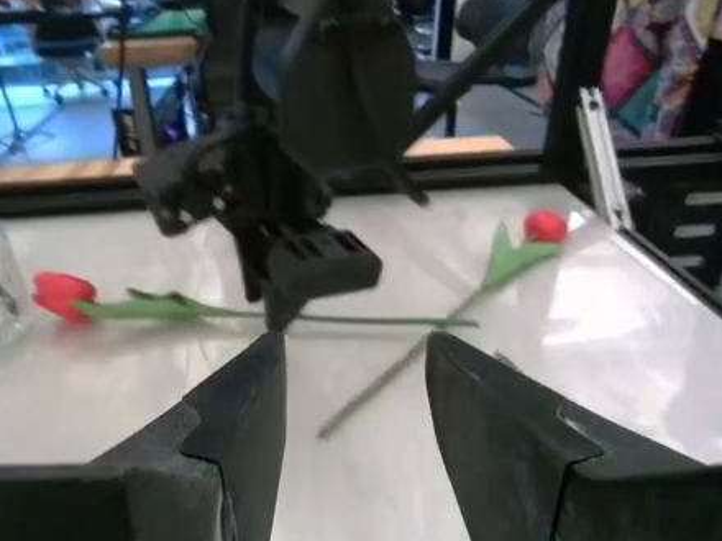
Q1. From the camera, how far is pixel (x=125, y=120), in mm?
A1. approximately 2150 millimetres

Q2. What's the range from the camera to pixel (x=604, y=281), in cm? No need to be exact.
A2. approximately 45 centimetres

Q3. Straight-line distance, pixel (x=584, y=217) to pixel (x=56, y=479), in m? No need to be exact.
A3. approximately 0.57 metres

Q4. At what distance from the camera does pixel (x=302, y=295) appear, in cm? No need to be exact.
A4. approximately 26 centimetres

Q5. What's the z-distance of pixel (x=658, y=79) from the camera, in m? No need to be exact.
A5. approximately 2.54 metres

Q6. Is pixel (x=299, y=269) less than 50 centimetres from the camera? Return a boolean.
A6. true

